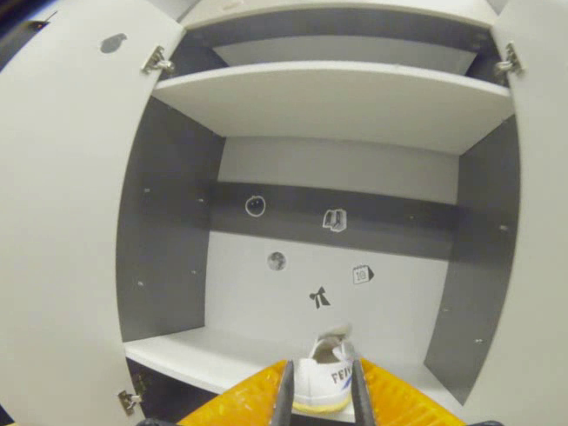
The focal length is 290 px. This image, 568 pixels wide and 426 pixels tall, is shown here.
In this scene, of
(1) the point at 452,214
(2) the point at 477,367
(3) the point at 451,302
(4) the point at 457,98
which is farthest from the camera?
(1) the point at 452,214

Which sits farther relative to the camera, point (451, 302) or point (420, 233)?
point (420, 233)

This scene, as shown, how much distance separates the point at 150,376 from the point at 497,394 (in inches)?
19.75

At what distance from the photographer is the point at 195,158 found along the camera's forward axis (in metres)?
0.527

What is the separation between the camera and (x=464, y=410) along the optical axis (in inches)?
7.24

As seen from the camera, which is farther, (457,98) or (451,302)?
(451,302)

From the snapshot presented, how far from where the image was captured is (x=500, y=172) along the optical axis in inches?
10.77

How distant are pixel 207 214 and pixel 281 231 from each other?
0.168 meters

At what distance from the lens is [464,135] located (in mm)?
379

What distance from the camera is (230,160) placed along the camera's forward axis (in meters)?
0.616

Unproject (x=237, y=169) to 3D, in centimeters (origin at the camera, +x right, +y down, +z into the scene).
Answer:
(-10.5, -11.0, 60.8)

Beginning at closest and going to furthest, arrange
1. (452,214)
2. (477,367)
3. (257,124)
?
(477,367), (452,214), (257,124)

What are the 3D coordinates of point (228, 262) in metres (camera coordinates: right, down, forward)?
(-0.121, 0.118, 0.581)

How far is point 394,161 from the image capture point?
1.687 ft

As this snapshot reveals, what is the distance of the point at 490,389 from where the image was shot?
0.536 ft

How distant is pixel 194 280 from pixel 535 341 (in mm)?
570

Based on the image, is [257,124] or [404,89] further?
[257,124]

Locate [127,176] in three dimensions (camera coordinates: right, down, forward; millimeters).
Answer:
(-224, -68, 352)

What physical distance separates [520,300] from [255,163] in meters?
0.547

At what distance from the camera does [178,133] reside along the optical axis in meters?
0.466

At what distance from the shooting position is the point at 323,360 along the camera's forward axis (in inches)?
10.25

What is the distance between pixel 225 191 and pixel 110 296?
1.175 ft

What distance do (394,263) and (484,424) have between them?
46.2 centimetres
